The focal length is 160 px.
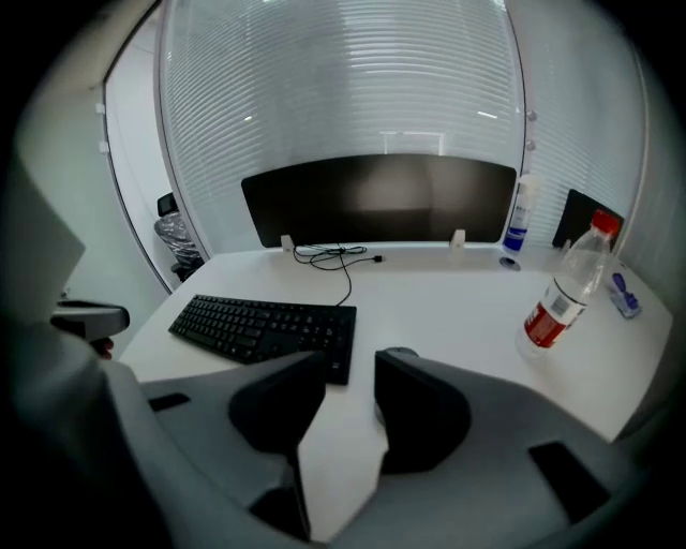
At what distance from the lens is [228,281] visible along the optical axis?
0.42 m

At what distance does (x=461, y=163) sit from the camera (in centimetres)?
30.2

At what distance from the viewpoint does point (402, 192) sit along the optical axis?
372mm

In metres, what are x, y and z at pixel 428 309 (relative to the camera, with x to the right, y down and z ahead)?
(0.149, 0.065, 0.274)

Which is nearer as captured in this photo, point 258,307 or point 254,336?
point 254,336

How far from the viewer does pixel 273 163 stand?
1.328 feet

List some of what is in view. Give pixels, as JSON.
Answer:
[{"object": "mouse", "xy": [403, 350]}]

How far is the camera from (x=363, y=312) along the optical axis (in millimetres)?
289

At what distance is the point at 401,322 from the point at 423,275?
0.486 feet

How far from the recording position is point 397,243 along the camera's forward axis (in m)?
0.47

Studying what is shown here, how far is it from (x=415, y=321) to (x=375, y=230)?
0.912ft

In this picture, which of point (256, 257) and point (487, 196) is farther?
point (256, 257)

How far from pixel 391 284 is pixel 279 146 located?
0.49 metres

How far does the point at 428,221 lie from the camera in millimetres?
407

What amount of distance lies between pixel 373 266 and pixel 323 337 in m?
0.23

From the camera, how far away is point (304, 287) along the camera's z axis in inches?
14.26

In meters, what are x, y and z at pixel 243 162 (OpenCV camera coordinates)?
(-0.327, -0.355, 0.406)

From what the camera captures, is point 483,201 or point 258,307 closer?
point 258,307
